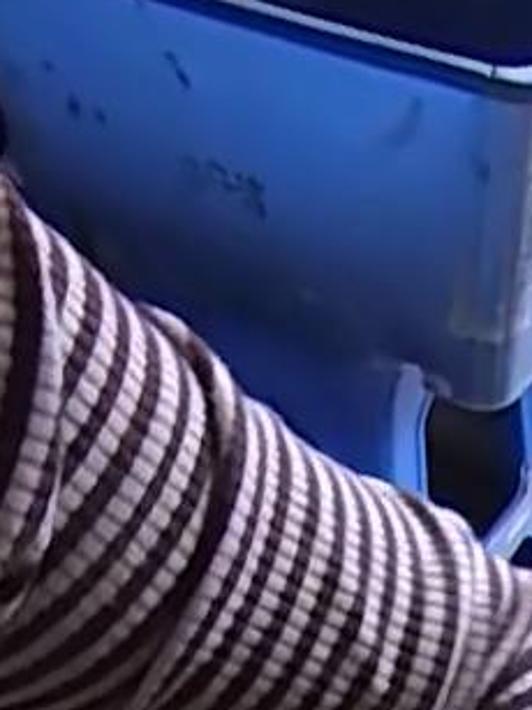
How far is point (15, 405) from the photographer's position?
0.21m

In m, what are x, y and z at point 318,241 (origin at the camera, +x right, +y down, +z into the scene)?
(0.037, -0.078, 0.923)

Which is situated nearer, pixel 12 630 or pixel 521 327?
pixel 12 630

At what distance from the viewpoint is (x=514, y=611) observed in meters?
0.30

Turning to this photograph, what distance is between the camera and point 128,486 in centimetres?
23.2

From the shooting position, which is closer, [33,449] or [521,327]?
[33,449]

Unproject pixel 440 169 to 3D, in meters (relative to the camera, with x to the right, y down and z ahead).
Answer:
(0.107, -0.112, 0.805)

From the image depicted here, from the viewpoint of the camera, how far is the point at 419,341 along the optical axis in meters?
0.92

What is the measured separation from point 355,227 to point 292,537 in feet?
2.12

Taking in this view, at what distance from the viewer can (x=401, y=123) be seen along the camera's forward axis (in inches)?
31.58

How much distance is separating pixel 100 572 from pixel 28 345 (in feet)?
0.14

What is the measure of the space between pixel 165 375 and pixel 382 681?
8.1cm

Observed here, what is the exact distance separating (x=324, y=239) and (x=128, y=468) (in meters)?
0.69

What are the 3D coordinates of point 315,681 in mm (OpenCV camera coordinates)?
(10, 67, 261)

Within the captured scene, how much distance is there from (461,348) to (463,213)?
0.382 feet

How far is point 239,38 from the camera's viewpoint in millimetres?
833

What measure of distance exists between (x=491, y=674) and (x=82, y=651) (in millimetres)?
101

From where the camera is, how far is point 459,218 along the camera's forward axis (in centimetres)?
82.3

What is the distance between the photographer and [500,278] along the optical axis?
84.0 centimetres

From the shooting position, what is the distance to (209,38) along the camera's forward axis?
85.4 cm
